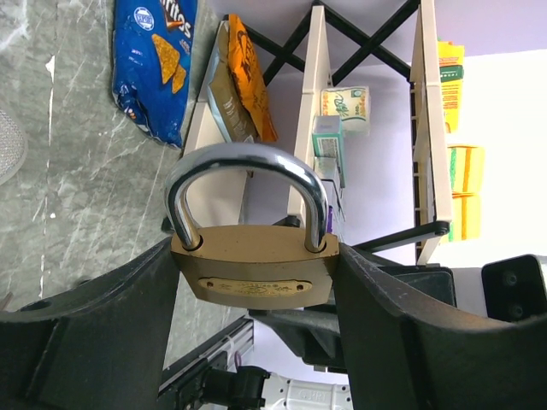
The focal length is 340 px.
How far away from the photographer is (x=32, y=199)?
341 millimetres

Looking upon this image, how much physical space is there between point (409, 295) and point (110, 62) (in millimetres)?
484

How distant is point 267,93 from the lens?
87.7 centimetres

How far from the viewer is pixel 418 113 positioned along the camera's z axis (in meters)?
0.697

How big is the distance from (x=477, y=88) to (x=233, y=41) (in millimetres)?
631

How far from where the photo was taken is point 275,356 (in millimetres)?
940

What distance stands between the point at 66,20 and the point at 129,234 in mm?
274

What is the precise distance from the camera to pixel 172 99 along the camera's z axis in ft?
1.712

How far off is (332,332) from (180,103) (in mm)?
472

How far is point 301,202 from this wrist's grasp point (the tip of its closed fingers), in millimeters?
354

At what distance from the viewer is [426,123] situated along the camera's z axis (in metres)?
0.520

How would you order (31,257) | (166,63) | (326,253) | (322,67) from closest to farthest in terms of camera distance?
(326,253)
(31,257)
(166,63)
(322,67)

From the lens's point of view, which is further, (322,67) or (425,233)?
(322,67)

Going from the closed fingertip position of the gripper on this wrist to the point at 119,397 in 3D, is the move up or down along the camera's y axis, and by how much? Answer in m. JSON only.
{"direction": "down", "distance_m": 0.032}

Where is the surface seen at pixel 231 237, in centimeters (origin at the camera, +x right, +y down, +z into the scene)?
(-1.6, 1.2, 13.4)

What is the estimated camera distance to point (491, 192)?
0.818 m

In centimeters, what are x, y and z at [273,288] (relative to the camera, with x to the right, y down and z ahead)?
(0.0, 3.3, 13.4)

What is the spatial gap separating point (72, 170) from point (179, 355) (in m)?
0.388

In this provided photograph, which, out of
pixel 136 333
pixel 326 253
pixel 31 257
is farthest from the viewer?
pixel 31 257

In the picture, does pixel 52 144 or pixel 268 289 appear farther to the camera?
pixel 52 144

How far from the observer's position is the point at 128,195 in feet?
1.563

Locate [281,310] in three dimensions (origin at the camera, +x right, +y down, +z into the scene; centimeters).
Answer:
(0.5, 5.5, 17.8)

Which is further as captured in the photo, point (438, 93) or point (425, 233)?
point (438, 93)

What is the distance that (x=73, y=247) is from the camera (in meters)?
0.389

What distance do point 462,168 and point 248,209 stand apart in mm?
568

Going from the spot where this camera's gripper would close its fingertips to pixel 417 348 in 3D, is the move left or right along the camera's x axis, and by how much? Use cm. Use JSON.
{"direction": "right", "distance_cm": 3.2}

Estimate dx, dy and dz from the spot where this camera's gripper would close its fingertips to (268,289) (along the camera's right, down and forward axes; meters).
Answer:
(0.004, 0.016, -0.014)
